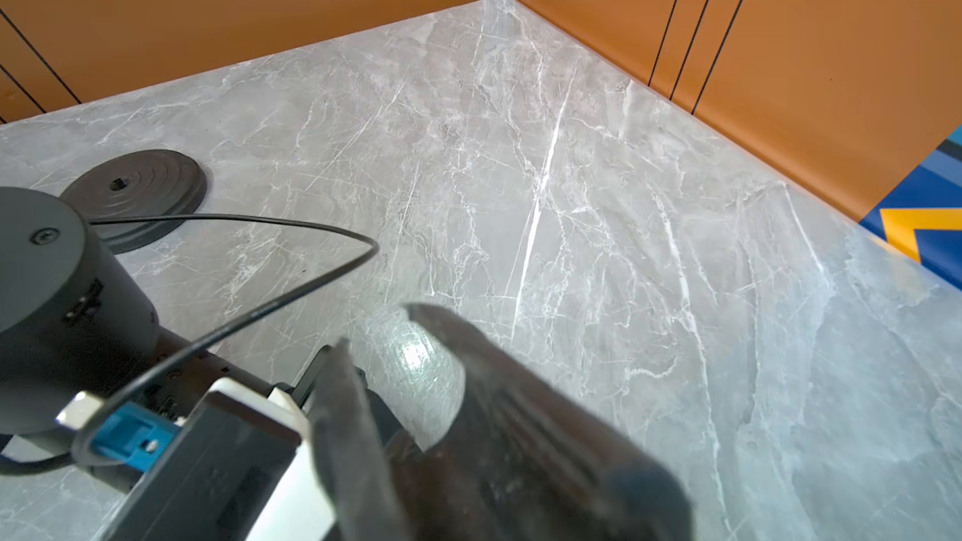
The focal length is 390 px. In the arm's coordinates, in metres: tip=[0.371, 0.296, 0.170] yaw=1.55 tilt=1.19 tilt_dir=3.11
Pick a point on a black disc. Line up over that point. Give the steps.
Black disc: pixel (151, 181)
Spot straight below the gripper: (493, 532)
Gap right in the picture ≈ -0.311 m
Gap up in the picture ≈ 0.233 m
Picture right, in the arm's axes = (cos(yaw), sin(yaw)) = (cos(1.55), sin(1.55)) = (0.021, 1.000)
Picture up, in the arm's axes = (-sin(yaw), cos(yaw)) = (-1.000, 0.021)
Move = gap right × picture right + gap up × picture up = -0.311 × (0.021, 1.000) + 0.233 × (-1.000, 0.021) = (-0.240, -0.306) m
Goal = tip + move = (0.371, 0.296) + (-0.240, -0.306) = (0.131, -0.010) m
Distance to move = √((-0.240)² + (-0.306)²) = 0.389 m
Lined up to begin with (within 0.02 m)? 0.389 ≥ 0.02, so no
